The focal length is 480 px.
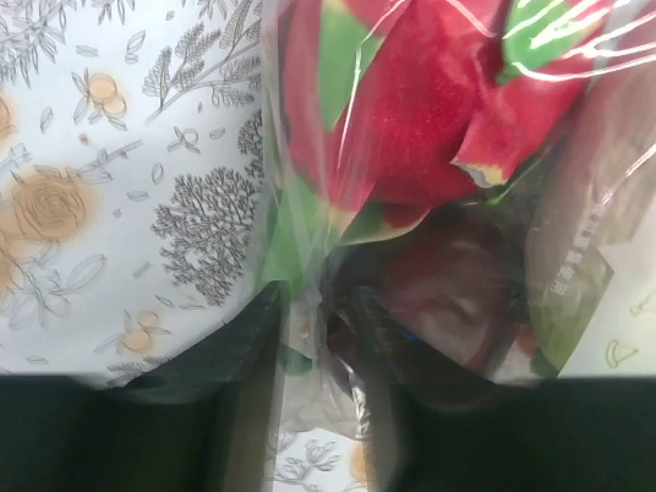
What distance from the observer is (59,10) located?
0.170 meters

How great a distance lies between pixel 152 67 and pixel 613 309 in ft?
0.572

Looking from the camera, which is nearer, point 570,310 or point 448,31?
point 448,31

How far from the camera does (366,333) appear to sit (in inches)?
4.13

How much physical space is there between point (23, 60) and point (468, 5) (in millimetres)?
159

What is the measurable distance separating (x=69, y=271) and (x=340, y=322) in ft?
0.387

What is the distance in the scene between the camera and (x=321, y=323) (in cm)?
16.4

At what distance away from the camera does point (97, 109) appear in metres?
0.182

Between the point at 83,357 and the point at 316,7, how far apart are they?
178mm

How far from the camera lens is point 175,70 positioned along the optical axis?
183 mm

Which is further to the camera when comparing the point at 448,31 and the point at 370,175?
the point at 370,175

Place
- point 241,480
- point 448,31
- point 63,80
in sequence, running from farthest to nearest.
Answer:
1. point 63,80
2. point 448,31
3. point 241,480

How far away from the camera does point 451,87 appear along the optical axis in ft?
0.372

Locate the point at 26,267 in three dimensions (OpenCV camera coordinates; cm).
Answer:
(-12.4, 0.9, 19.4)

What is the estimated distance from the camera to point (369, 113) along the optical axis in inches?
4.67

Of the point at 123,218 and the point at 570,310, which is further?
the point at 123,218

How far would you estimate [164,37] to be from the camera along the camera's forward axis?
0.179 metres

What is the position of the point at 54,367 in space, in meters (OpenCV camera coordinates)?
(-0.120, 0.053, 0.209)

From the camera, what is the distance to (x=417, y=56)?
11.1 centimetres

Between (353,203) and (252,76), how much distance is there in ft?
0.285

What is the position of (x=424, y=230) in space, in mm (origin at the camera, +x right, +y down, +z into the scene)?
(32, -5, 160)

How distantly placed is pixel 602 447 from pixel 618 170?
10.8 centimetres

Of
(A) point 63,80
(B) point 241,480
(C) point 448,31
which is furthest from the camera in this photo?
(A) point 63,80
